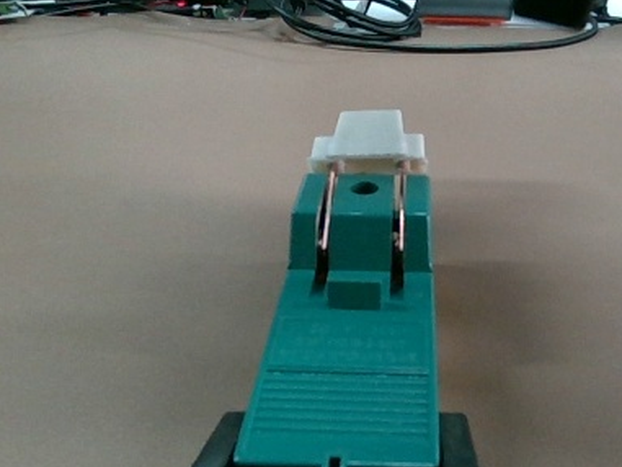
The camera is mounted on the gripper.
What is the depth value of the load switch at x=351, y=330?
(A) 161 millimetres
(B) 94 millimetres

(A) 161 millimetres

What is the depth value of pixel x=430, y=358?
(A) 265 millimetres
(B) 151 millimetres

(B) 151 millimetres

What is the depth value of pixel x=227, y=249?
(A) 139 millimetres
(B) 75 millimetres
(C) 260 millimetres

(C) 260 millimetres

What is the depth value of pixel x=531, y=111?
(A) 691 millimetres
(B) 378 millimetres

(B) 378 millimetres

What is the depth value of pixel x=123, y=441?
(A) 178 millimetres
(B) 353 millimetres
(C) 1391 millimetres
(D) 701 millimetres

(A) 178 millimetres

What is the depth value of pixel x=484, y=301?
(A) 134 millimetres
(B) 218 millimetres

(B) 218 millimetres

